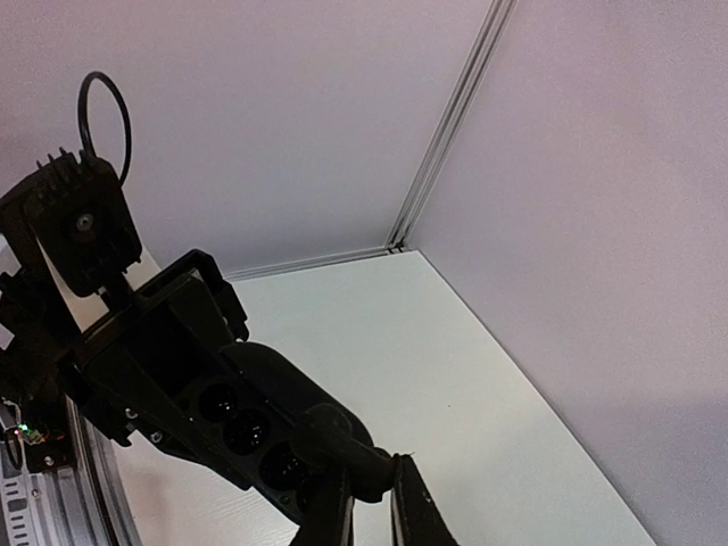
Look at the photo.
Which is the more faraway one, the spot at pixel (416,504) or the spot at pixel (559,222)?
the spot at pixel (559,222)

What's the camera's distance to the spot at pixel (296,382)?
113 millimetres

Camera distance of the spot at pixel (615,182)?
513 millimetres

nearer the camera? the spot at pixel (185,126) or the spot at pixel (371,387)
the spot at pixel (185,126)

From where this photo was taken, how far away is the spot at pixel (264,237)?
715 millimetres

